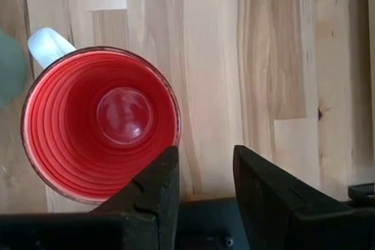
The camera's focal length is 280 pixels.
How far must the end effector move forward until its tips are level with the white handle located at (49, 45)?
About 7 centimetres along the axis.
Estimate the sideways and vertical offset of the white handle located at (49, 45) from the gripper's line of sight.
About 9 centimetres to the left and 4 centimetres up.
